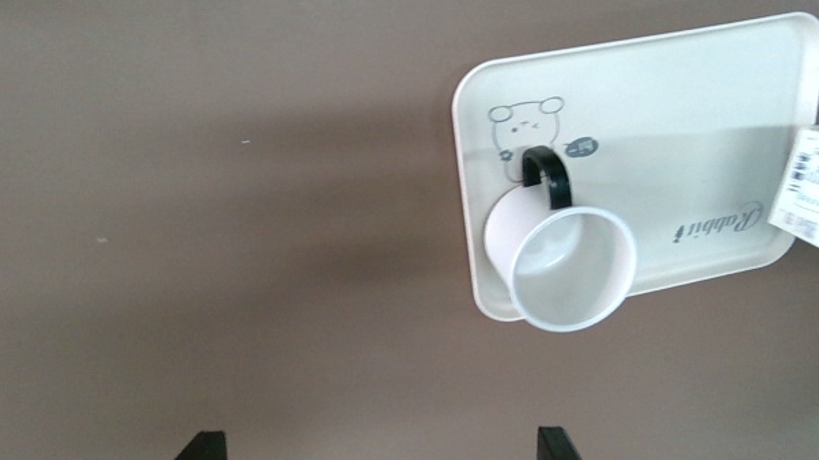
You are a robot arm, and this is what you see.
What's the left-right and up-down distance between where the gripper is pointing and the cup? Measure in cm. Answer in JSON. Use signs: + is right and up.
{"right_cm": 13.7, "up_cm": 2.3}

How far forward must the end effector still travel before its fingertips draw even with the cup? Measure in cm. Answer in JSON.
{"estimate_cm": 29.8}

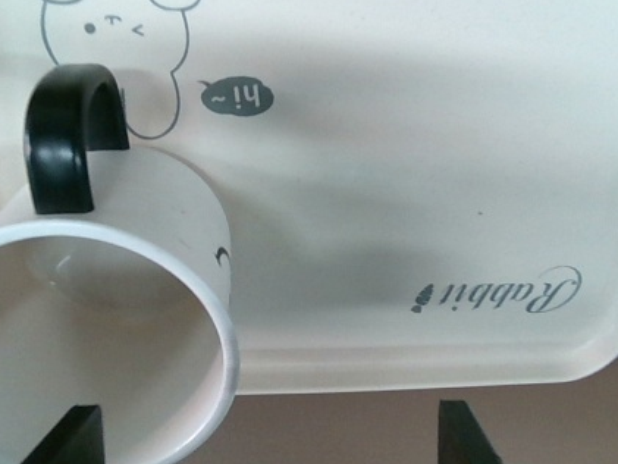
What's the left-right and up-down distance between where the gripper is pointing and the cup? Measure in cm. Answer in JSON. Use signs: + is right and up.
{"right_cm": -8.8, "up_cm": 1.2}

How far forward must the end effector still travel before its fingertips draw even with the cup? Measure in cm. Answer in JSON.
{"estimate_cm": 8.9}

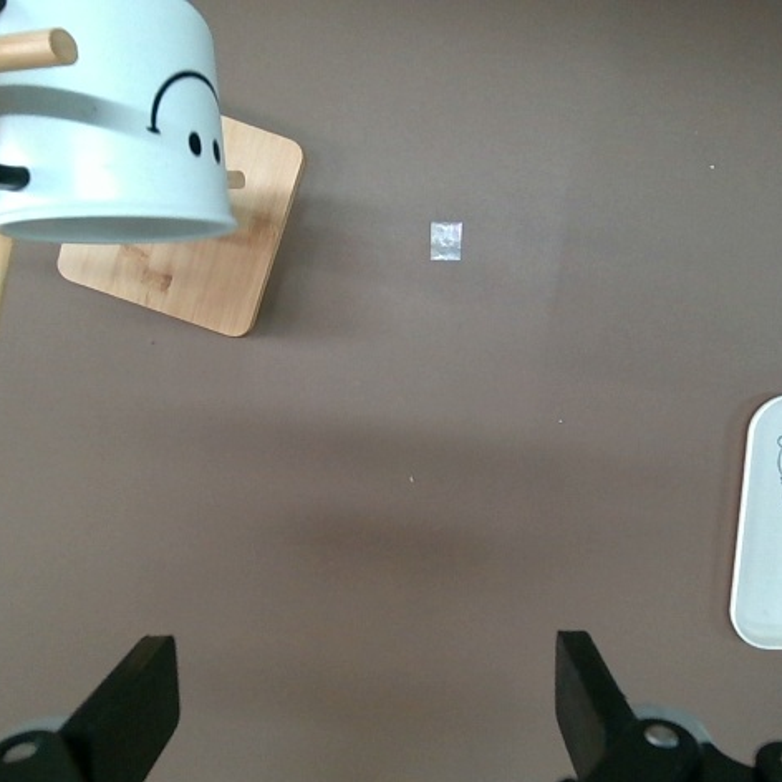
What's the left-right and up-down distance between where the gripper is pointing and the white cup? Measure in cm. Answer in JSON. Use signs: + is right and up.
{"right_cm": -9.3, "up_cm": 14.4}

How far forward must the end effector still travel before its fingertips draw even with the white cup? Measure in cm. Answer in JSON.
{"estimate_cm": 6.4}

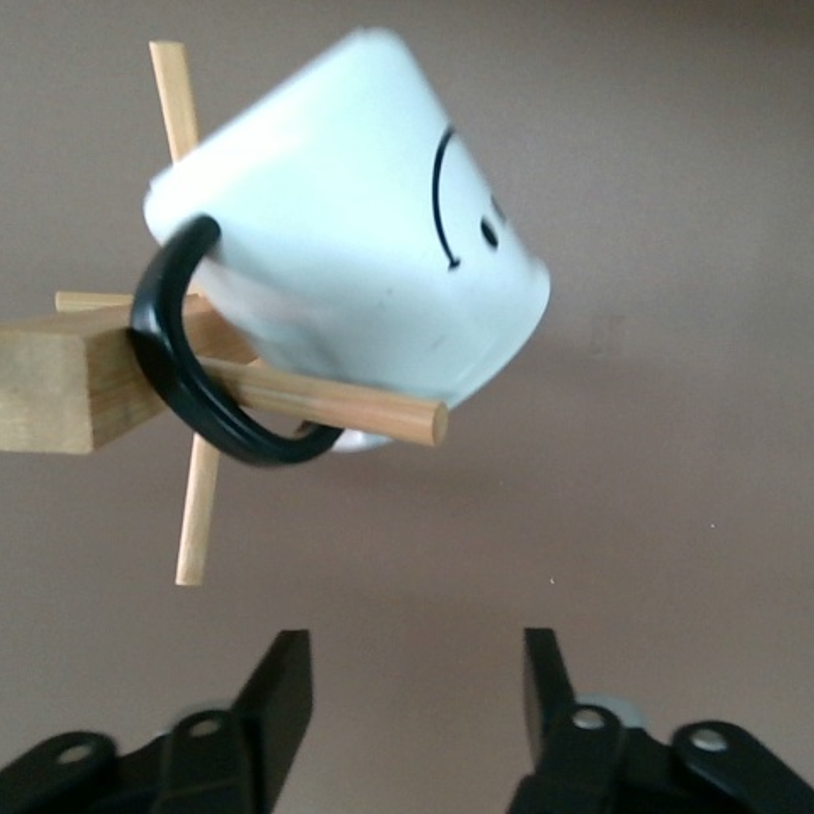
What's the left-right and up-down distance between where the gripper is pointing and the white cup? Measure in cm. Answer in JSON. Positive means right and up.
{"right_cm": -1.1, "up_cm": 9.8}

